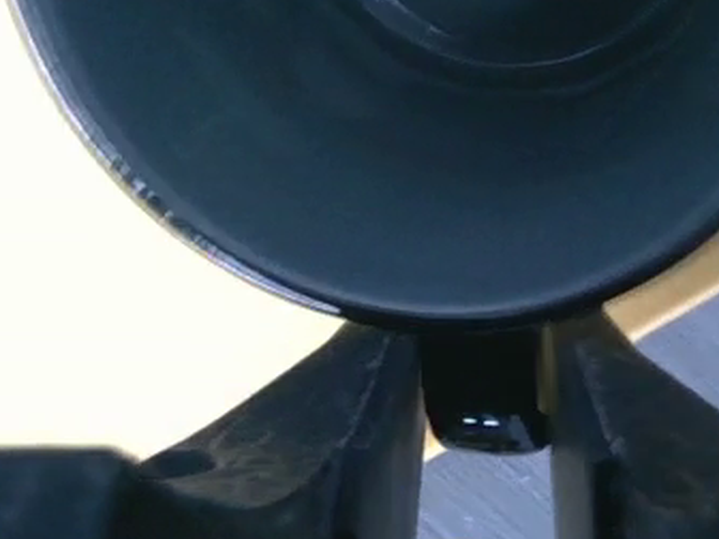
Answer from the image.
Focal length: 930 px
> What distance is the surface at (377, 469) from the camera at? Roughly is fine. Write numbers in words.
Eight centimetres.
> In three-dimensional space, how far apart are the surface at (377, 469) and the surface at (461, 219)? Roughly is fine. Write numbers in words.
Five centimetres.
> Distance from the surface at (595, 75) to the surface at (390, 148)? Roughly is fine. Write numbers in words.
Four centimetres.
